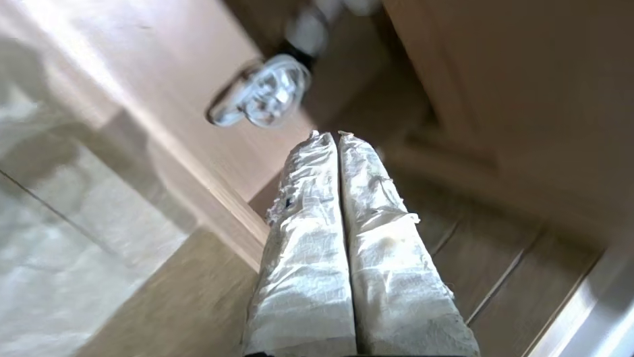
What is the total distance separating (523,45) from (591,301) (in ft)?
0.873

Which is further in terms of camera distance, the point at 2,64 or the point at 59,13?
the point at 2,64

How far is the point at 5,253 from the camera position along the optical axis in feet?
2.230

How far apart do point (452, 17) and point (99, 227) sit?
675 mm

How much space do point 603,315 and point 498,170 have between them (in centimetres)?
16.3

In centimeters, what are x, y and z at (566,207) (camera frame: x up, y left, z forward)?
(-2.7, -22.9, 40.7)

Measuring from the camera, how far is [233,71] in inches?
20.64

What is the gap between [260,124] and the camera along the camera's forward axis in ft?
1.796

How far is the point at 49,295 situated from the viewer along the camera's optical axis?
735mm

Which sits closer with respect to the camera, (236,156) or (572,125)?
(572,125)

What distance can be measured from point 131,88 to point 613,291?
529 mm

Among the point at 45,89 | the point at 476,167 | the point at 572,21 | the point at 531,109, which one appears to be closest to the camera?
the point at 572,21

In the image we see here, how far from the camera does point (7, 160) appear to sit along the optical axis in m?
0.641

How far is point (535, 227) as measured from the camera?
470 millimetres

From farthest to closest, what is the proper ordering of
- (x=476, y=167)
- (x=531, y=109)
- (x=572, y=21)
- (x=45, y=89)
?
(x=45, y=89) > (x=476, y=167) > (x=531, y=109) > (x=572, y=21)

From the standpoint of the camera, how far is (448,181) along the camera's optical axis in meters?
0.547

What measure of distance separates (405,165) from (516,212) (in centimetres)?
16.6

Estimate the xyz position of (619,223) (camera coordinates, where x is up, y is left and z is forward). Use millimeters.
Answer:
(-37, -250, 369)

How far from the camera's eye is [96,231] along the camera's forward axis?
2.449 feet

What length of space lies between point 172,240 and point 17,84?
372 millimetres

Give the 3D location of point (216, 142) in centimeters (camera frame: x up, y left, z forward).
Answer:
(4.6, 12.6, 54.0)

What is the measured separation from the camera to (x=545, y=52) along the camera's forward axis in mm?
284

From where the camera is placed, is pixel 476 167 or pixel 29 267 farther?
pixel 29 267
